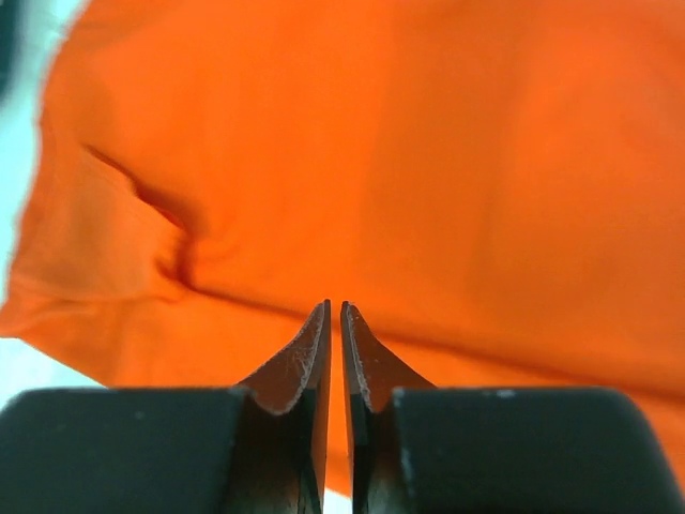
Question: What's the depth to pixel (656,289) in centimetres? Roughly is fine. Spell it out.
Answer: twenty-one centimetres

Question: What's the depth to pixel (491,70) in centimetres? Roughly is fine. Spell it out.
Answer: twenty-three centimetres

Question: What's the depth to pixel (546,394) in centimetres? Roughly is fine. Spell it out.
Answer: three centimetres

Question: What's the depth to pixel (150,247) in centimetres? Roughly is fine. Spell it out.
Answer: thirty-two centimetres

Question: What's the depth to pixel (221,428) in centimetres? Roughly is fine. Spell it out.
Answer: four centimetres

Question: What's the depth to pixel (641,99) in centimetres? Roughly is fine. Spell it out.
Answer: twenty-one centimetres

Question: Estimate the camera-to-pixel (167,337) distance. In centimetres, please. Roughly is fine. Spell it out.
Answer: thirty-two centimetres

